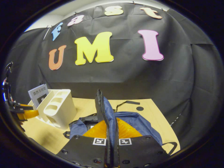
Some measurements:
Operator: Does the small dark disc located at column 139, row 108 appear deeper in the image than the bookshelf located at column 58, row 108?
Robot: Yep.
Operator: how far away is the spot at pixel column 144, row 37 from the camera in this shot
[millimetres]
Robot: Approximately 439 millimetres.
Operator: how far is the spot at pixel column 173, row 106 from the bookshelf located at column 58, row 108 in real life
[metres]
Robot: Best guess: 0.892 metres.
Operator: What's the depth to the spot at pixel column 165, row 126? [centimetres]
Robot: 29.1 centimetres.
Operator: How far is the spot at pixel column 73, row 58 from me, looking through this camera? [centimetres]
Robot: It's about 61.5 centimetres away.
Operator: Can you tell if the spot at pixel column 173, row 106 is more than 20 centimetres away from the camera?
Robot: Yep.
